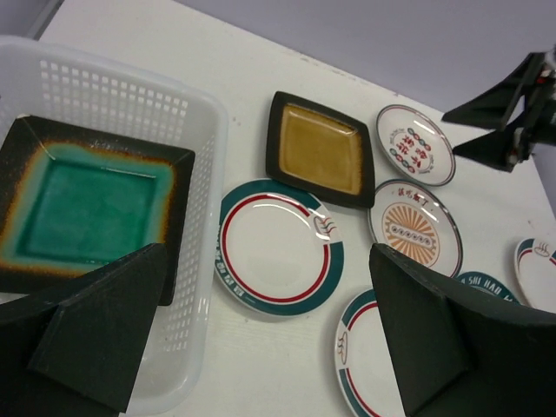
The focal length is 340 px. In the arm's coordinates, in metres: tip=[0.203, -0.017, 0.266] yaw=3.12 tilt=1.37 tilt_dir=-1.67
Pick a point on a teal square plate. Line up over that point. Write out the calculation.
Teal square plate: pixel (87, 208)
Where the gripper would land: (198, 318)
Offset right in the picture ≈ -0.126 m
Offset up in the picture ≈ 0.124 m
Picture right, in the arm's axes = (cos(yaw), sin(yaw)) = (cos(3.12), sin(3.12)) = (-1.000, 0.022)
Picture up, in the arm's axes = (-sin(yaw), cos(yaw)) = (-0.022, -1.000)
Move = offset right · picture right + offset up · picture up = -0.126 · (-1.000, 0.022) + 0.124 · (-0.022, -1.000) = (0.123, -0.127) m
New position = tip + move = (0.203, -0.017) + (0.123, -0.127) = (0.326, -0.144) m
Length of the move = √(0.123² + (-0.127)²) = 0.177 m
Lined up before moving (within 0.02 m)? 0.177 ≥ 0.02, so no
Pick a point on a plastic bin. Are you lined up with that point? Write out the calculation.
Plastic bin: pixel (130, 109)
Where the gripper would land: (198, 318)
Offset right in the picture ≈ -0.101 m
Offset up in the picture ≈ 0.245 m
Picture right, in the arm's axes = (cos(yaw), sin(yaw)) = (cos(3.12), sin(3.12)) = (-1.000, 0.022)
Picture up, in the arm's axes = (-sin(yaw), cos(yaw)) = (-0.022, -1.000)
Move = offset right · picture right + offset up · picture up = -0.101 · (-1.000, 0.022) + 0.245 · (-0.022, -1.000) = (0.096, -0.247) m
New position = tip + move = (0.203, -0.017) + (0.096, -0.247) = (0.299, -0.264) m
Length of the move = √(0.096² + (-0.247)²) = 0.265 m
Lined up (within 0.02 m)? 0.265 ≥ 0.02, so no
